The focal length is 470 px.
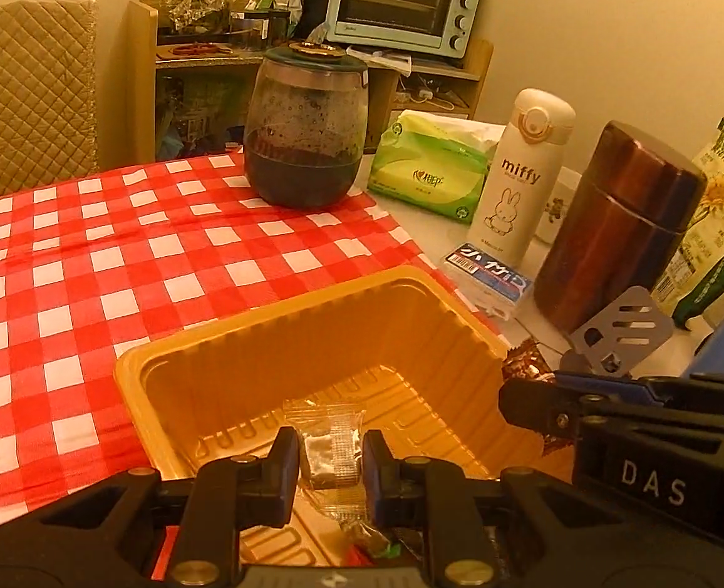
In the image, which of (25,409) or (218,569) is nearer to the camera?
(218,569)

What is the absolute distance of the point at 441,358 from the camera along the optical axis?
308 millimetres

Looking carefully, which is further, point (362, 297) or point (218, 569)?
point (362, 297)

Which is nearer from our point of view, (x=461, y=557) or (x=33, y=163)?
(x=461, y=557)

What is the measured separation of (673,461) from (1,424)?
33.2cm

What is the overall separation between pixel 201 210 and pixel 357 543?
35.2 cm

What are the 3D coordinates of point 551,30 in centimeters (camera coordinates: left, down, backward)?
(-47.9, -66.1, -96.5)

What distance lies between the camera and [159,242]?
390mm

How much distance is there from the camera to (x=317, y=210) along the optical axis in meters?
0.49

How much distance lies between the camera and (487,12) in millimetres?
1113

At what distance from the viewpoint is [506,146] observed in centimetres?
42.0

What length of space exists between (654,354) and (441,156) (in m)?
0.33

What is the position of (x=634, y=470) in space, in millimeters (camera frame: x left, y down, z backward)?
(-66, 40, -92)

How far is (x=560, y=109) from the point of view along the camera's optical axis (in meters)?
0.38

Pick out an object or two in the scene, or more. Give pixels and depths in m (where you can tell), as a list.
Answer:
- dark glass jar [306,127]
- clear-wrapped snack [331,453]
- yellow tray [283,330]: 0.268 m
- red checked cloth [32,255]: 0.343 m
- grey stand [618,337]: 0.333 m
- miffy bottle [524,174]: 0.417 m

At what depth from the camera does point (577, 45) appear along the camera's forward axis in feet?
3.00

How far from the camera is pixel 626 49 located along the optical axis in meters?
0.81

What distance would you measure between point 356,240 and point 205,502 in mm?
390
